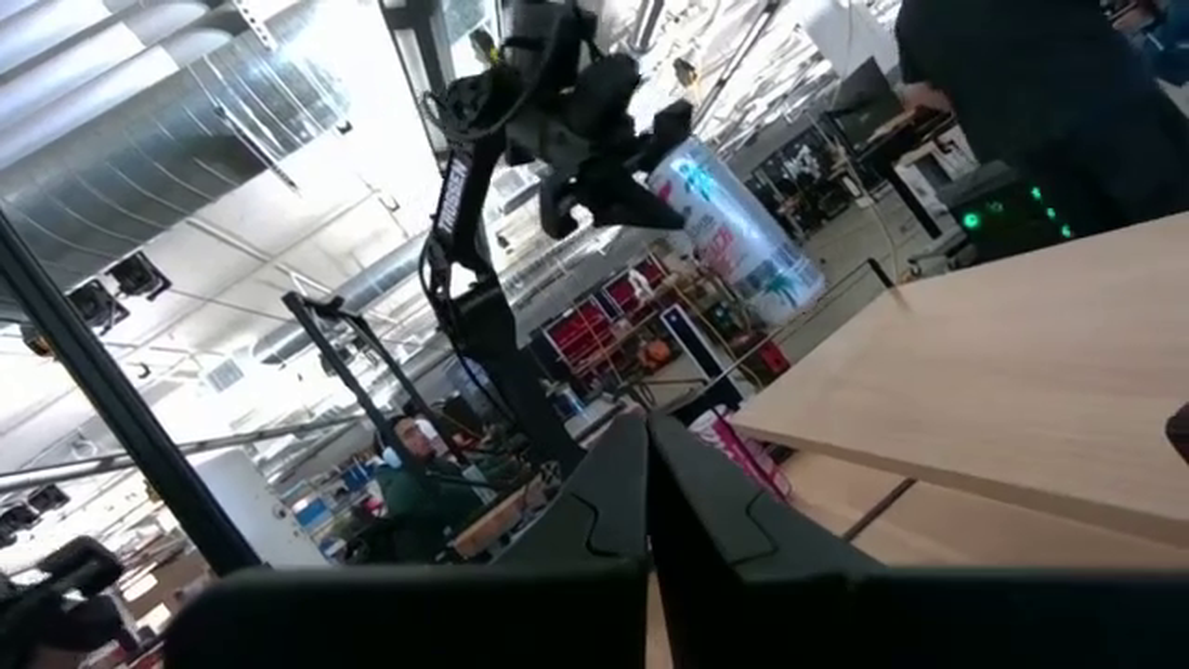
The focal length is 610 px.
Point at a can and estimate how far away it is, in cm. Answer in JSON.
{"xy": [745, 248], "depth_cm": 45.8}
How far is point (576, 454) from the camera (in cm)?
75.6
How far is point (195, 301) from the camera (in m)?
3.791
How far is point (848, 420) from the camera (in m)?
0.347
